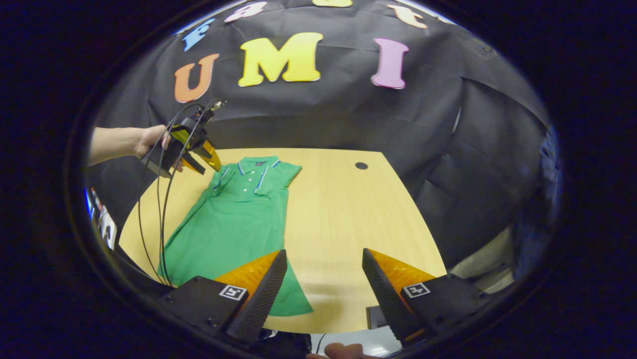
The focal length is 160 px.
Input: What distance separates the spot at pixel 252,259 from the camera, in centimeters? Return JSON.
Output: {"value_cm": 29.0}
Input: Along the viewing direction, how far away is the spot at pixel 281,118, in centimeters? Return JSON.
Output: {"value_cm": 63.8}
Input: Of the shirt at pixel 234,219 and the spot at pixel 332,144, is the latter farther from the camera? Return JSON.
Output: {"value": true}
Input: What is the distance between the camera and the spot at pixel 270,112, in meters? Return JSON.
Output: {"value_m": 0.616}
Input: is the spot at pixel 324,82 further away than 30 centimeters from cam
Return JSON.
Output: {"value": true}
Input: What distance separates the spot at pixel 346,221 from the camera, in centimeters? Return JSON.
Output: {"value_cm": 39.4}
